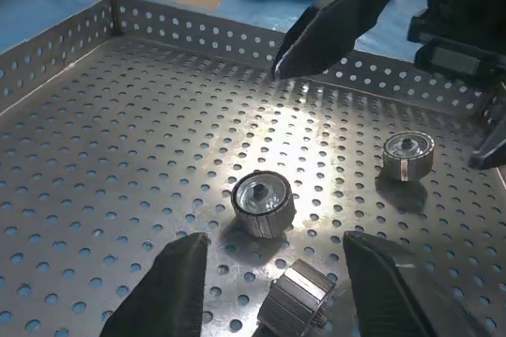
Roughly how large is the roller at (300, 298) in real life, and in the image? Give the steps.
Real size ~ 3.5 cm
Opposite edges: (275, 335), (319, 271)
Size in the image = sqrt((319 - 275)**2 + (335 - 271)**2) = 78 px
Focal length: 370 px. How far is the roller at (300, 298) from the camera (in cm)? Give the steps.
Distance from the camera = focal length * real size / size in the image = 370 * 3.5 / 78 = 16.6 cm
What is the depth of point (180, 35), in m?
0.386
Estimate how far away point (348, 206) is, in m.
0.250
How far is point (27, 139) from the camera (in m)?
0.258
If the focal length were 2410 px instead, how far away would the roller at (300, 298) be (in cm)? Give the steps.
Distance from the camera = focal length * real size / size in the image = 2410 * 3.5 / 78 = 108.1 cm
